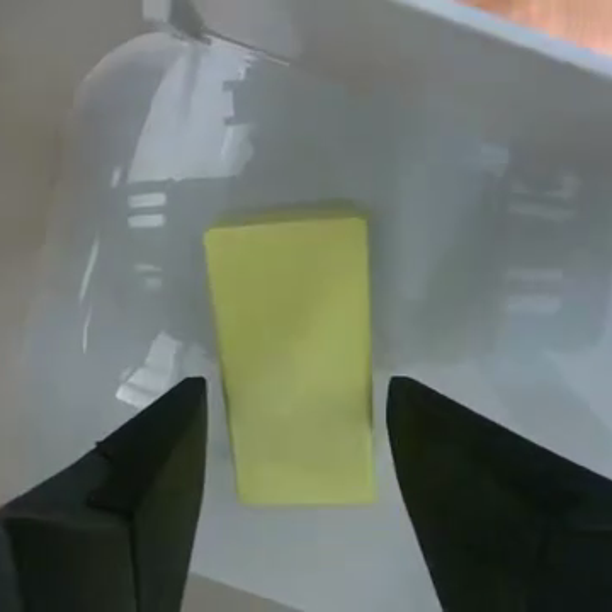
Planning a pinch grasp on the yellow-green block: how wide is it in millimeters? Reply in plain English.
The width across the yellow-green block works out to 27 mm.
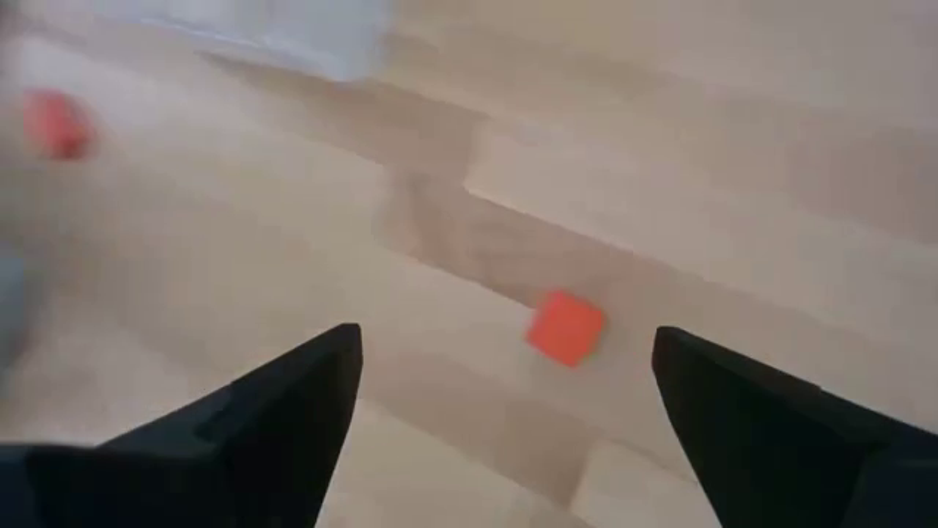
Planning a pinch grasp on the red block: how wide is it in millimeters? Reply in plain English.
The width across the red block works out to 37 mm.
